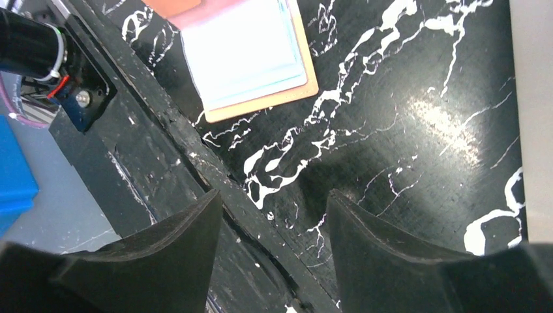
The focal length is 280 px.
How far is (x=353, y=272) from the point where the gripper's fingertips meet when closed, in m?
0.060

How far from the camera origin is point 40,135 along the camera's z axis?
1.171 feet

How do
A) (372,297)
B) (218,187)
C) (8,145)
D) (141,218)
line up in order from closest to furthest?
(372,297), (218,187), (141,218), (8,145)

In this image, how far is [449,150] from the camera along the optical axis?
0.609 ft

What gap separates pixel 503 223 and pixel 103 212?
36.3cm

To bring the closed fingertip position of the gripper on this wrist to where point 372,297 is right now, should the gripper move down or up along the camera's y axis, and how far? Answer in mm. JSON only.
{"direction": "down", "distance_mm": 22}

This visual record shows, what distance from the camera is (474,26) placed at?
0.179m

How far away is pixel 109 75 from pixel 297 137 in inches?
9.19

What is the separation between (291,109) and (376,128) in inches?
2.63

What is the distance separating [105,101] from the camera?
0.309 meters

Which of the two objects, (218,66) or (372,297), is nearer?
(372,297)

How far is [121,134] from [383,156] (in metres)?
0.267

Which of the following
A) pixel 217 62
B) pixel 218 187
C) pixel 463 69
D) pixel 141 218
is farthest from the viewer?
pixel 141 218

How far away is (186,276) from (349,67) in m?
0.178

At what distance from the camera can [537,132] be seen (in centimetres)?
14.6

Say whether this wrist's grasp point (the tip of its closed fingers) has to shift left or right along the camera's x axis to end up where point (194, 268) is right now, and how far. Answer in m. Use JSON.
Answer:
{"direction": "left", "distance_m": 0.029}

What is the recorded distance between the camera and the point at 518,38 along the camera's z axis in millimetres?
160

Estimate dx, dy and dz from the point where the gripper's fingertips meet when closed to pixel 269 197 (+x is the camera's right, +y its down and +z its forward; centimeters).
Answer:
(-0.4, 1.3, 8.7)

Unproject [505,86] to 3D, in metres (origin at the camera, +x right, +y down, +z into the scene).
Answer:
(0.142, -0.045, 0.173)

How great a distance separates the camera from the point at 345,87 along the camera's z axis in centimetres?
21.1

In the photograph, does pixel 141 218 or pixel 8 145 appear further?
pixel 8 145

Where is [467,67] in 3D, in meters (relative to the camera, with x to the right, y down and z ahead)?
(0.123, -0.059, 0.181)

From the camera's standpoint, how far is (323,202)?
21.9 centimetres

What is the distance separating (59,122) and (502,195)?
17.48 inches

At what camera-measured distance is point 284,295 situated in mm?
236

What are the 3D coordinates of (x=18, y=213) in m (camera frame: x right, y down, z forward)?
(-0.334, 0.070, 0.361)

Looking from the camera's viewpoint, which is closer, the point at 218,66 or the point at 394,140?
the point at 394,140
